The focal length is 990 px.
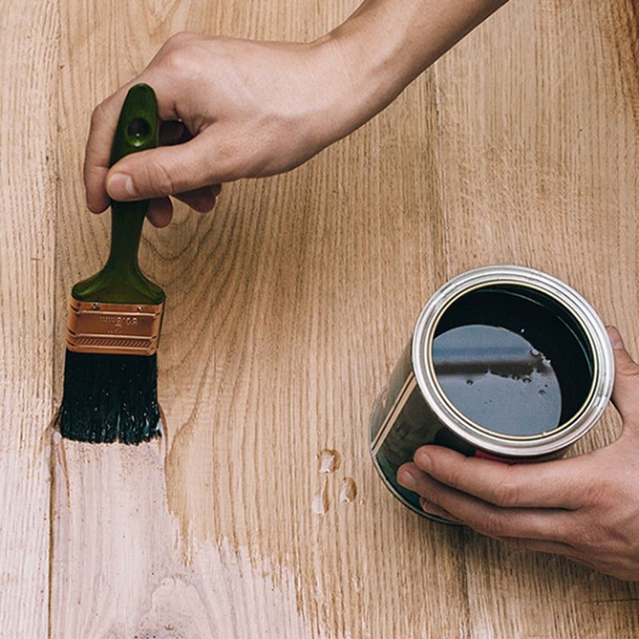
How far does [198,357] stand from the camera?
801 millimetres

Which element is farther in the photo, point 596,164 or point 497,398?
point 596,164

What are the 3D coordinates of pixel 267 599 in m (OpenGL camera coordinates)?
(-0.04, -0.21, -0.76)

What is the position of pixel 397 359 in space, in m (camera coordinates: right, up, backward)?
(0.06, -0.03, -0.81)

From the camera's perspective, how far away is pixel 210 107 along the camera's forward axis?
2.28 ft

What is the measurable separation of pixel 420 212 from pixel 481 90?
133 mm

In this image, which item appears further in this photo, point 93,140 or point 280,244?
point 280,244

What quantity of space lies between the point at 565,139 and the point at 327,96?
0.90ft

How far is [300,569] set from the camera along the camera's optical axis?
765 mm

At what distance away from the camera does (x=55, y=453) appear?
2.52 ft

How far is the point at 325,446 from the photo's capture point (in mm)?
794

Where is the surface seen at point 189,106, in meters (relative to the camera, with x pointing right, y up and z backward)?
(-0.09, 0.15, -0.70)

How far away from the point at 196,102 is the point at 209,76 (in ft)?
0.07

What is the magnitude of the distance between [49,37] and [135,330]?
0.30 metres

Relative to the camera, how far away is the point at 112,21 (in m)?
0.87

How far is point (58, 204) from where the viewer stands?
32.3 inches

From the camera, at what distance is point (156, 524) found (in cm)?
76

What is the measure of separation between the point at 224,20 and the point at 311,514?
17.4 inches

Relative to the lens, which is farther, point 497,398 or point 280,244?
point 280,244

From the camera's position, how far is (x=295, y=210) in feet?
2.77

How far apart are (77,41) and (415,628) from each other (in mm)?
569
